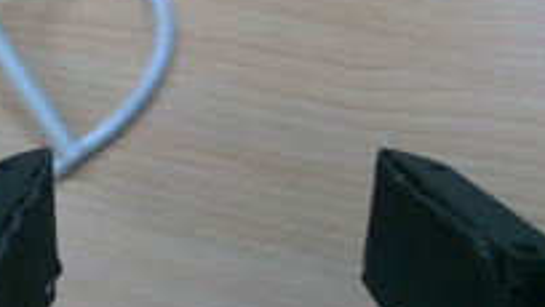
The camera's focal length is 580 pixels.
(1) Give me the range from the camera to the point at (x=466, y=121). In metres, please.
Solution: Estimated at 0.192 metres.
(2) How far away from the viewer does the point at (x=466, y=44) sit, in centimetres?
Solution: About 21.4 centimetres from the camera.
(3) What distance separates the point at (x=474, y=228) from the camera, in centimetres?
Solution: The camera is 8.1 centimetres from the point at (x=474, y=228).
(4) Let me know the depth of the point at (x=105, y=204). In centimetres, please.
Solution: Its depth is about 16.3 centimetres.
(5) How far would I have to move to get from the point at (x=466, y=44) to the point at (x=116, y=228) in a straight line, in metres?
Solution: 0.135 metres or so.
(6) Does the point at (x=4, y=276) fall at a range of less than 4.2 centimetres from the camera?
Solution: No.
